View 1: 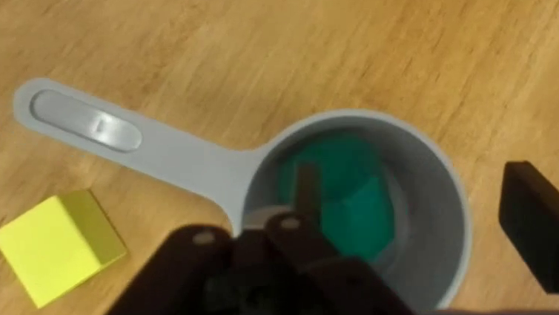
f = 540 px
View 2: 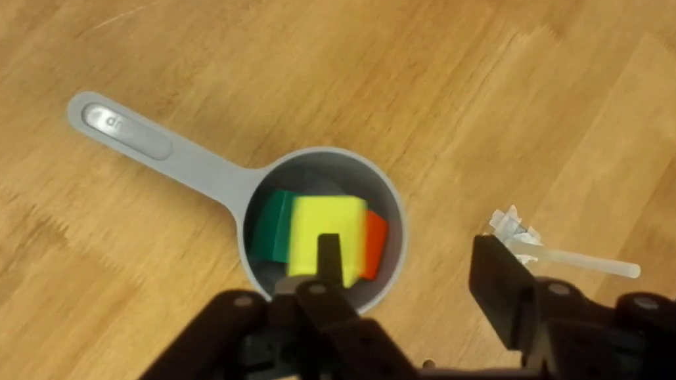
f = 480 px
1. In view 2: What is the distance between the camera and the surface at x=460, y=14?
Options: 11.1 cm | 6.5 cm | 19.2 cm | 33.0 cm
33.0 cm
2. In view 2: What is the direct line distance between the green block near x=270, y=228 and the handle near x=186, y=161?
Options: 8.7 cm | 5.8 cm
5.8 cm
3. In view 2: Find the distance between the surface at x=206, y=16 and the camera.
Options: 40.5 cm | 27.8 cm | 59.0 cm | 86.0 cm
27.8 cm
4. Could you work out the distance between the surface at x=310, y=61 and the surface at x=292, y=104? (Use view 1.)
2.3 cm.
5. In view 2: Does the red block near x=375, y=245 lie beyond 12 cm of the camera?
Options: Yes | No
Yes
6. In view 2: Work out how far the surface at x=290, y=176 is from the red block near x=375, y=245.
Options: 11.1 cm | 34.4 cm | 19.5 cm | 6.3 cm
6.3 cm
